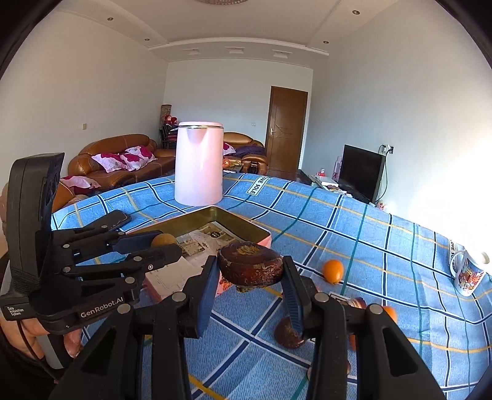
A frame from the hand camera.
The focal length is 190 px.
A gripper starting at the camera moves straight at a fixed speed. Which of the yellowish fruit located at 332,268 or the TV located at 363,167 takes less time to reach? the yellowish fruit
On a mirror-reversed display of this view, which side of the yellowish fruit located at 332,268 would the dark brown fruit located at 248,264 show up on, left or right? right
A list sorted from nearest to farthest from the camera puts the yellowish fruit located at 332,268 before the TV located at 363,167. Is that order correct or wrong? correct
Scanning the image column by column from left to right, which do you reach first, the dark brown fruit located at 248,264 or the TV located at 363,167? the dark brown fruit
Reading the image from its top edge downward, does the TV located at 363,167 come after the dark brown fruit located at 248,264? no
